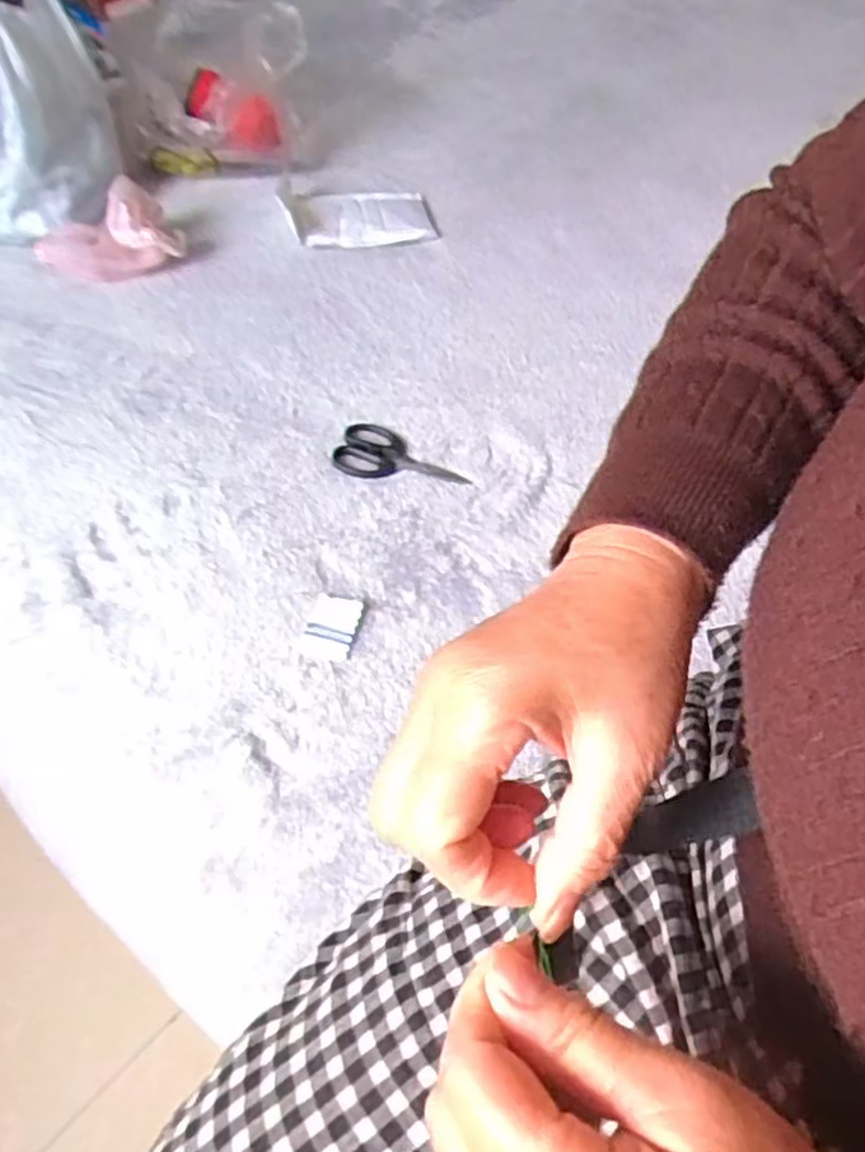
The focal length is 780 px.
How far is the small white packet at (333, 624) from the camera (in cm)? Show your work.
Opposite edges: (342, 597), (318, 660)
True span ~ 4.8 cm
Apparent span = sqrt((342 - 318)**2 + (660 - 597)**2) = 67 px
Distance = focal length * true span / apparent span = 780 * 4.8 / 67 = 55.9 cm
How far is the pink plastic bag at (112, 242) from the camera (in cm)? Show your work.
Opposite edges: (59, 272), (154, 196)
True span ~ 12.4 cm
Apparent span = sqrt((154 - 59)**2 + (272 - 196)**2) = 122 px
Distance = focal length * true span / apparent span = 780 * 12.4 / 122 = 79.3 cm
